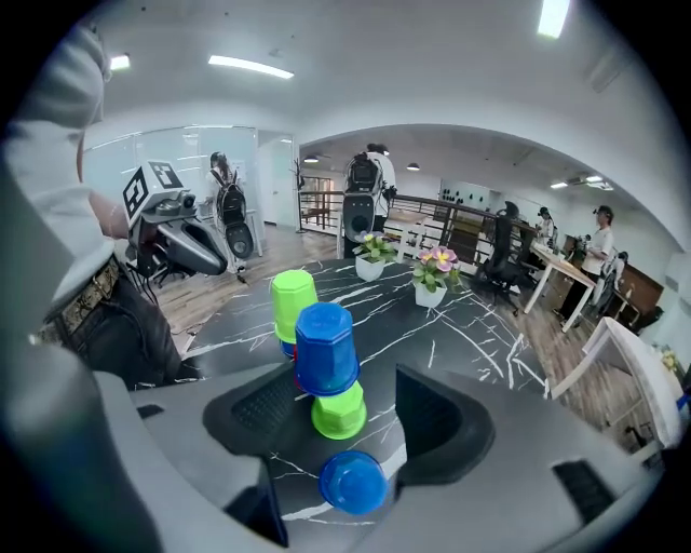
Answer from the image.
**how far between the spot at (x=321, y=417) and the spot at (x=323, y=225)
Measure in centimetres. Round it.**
About 397 centimetres.

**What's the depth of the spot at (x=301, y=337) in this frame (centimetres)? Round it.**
About 12 centimetres.

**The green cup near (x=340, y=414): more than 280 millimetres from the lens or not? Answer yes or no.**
No.

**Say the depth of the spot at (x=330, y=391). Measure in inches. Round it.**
About 6 inches.

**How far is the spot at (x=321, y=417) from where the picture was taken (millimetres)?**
About 153 millimetres.

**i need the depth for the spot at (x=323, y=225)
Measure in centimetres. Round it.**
About 377 centimetres.

